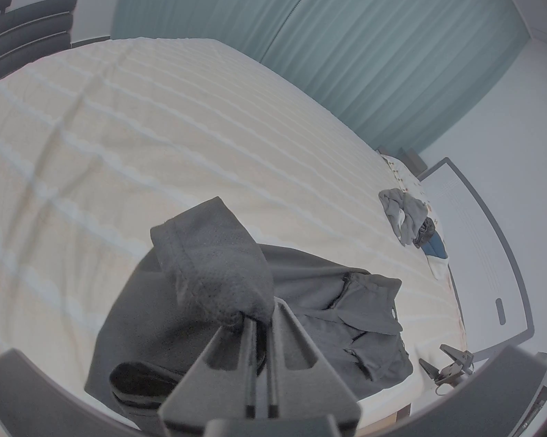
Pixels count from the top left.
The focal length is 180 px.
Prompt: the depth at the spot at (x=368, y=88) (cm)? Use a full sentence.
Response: In camera coordinates, the spot at (x=368, y=88) has a depth of 114.1cm.

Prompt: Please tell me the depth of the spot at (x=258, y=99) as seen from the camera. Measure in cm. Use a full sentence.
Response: The estimated depth of the spot at (x=258, y=99) from the camera is 49.2cm.

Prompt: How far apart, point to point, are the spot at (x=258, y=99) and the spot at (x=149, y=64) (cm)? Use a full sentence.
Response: The spot at (x=149, y=64) lies at a distance from the spot at (x=258, y=99) of about 33.2cm.

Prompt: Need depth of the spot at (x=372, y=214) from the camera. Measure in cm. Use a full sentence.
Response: Looking through the camera, the spot at (x=372, y=214) is about 50.0cm away.

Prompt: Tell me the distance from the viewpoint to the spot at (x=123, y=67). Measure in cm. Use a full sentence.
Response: Seen from the camera, the spot at (x=123, y=67) lies at a depth of 23.6cm.

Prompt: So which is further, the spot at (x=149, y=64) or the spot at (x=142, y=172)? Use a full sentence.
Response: Depth comparison of the spot at (x=149, y=64) and the spot at (x=142, y=172): the farther is the spot at (x=149, y=64).

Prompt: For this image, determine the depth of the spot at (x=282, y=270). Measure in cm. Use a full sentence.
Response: The spot at (x=282, y=270) has a depth from the camera of 20.6cm.

